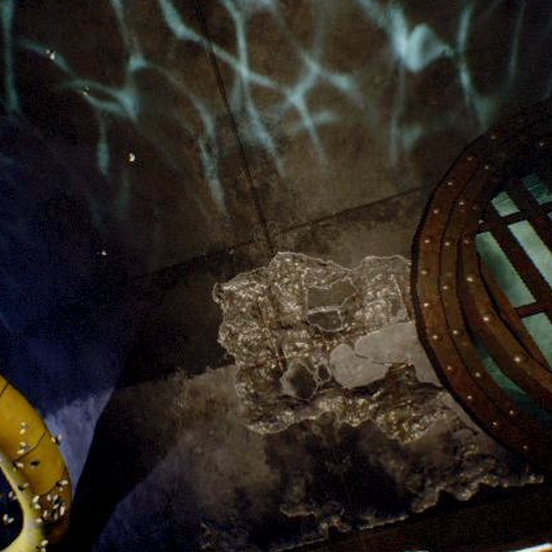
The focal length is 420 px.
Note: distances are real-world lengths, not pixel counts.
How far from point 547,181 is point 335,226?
1.75 metres

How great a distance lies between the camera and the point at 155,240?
3558 mm

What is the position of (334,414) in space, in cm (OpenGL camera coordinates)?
(47, -116, -362)

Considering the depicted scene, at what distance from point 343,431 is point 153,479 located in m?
1.75

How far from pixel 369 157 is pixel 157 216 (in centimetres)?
185

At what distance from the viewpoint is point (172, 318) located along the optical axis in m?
3.65

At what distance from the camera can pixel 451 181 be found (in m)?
3.49

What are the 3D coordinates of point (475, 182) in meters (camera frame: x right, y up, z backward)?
(1.56, 0.74, -3.45)

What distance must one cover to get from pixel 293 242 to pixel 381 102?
4.31ft

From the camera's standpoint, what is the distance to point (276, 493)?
3.58 metres

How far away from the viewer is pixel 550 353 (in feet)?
20.2

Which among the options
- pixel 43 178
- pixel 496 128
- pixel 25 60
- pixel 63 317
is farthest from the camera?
pixel 63 317

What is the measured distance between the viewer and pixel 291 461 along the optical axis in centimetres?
360

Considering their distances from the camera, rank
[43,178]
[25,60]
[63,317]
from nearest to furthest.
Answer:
1. [25,60]
2. [43,178]
3. [63,317]

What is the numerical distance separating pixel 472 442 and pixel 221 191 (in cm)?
290

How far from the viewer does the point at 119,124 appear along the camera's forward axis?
308 cm

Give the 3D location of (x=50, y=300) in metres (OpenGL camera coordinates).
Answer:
(-2.25, -0.24, -3.98)

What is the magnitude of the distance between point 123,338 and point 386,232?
8.31 feet

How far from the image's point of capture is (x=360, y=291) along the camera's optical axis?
12.0ft

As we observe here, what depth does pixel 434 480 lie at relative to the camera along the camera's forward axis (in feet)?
11.7

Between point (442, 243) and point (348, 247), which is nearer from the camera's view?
point (442, 243)

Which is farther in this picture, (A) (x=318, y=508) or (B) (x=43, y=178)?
(A) (x=318, y=508)
